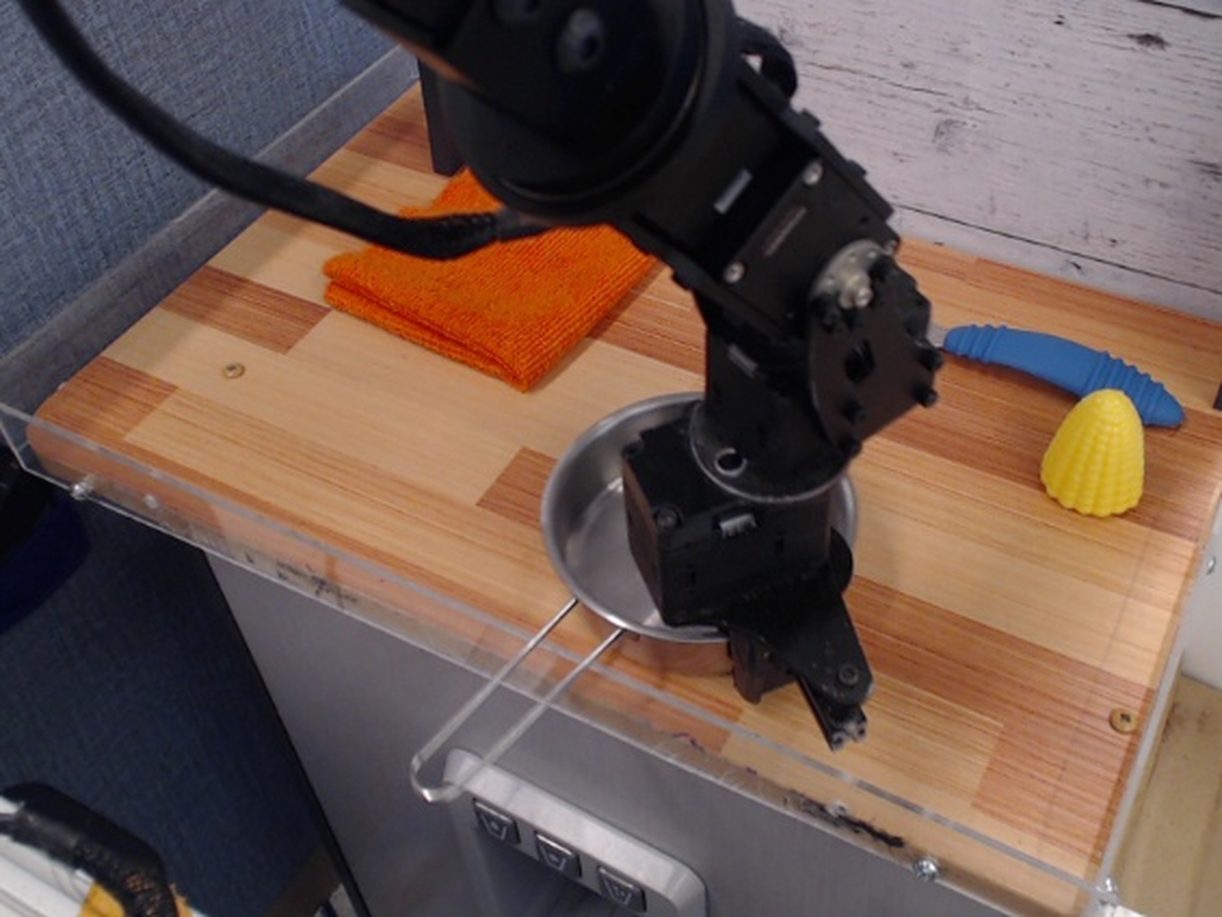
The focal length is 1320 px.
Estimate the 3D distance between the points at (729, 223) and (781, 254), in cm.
1.1
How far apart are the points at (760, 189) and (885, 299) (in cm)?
4.6
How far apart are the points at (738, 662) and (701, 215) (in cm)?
17.9
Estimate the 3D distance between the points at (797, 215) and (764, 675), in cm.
16.7
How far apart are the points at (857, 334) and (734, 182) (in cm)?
5.4
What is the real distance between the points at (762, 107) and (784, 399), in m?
0.079
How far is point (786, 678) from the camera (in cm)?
38.8
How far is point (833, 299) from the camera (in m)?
0.251
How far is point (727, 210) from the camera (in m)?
0.232
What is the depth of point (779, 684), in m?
0.389
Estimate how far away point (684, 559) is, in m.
0.314
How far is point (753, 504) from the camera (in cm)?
30.6
